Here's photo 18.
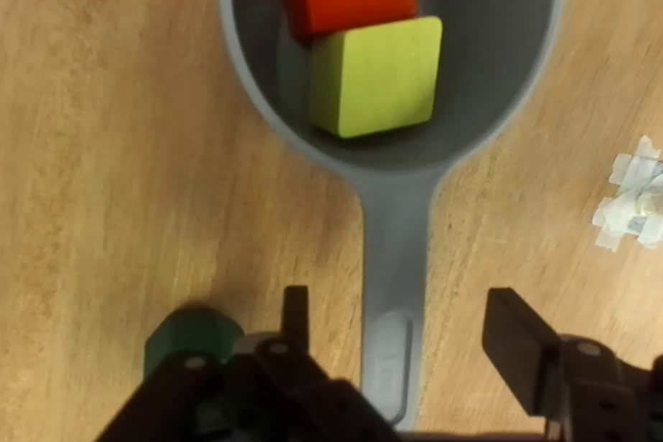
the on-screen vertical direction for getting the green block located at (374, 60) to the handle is down
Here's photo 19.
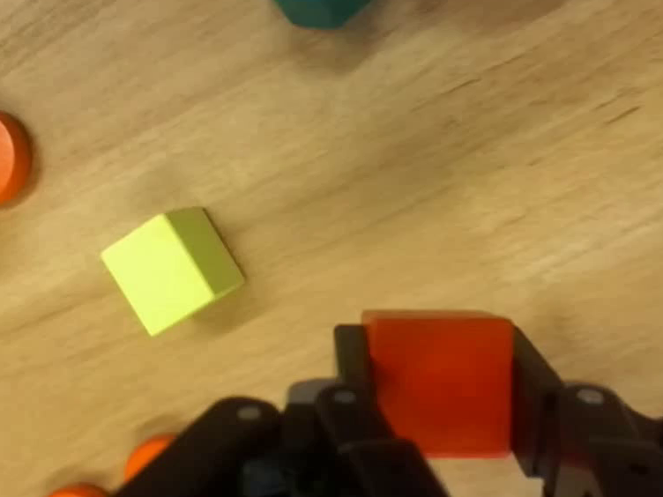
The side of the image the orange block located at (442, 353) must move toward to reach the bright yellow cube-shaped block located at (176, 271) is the left.
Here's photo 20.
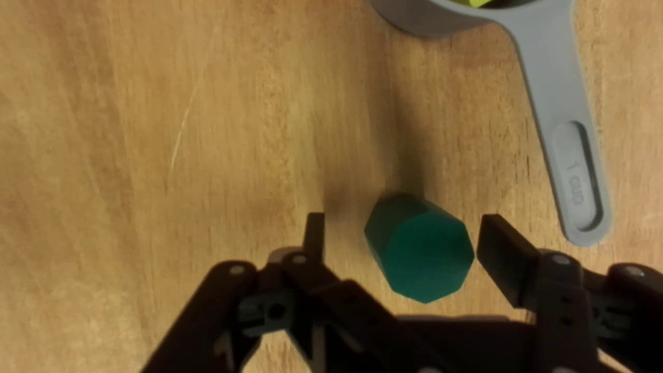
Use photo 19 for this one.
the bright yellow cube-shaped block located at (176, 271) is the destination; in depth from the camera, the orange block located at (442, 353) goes farther
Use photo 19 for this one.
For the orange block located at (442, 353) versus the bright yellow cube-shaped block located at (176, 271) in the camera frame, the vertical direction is down.
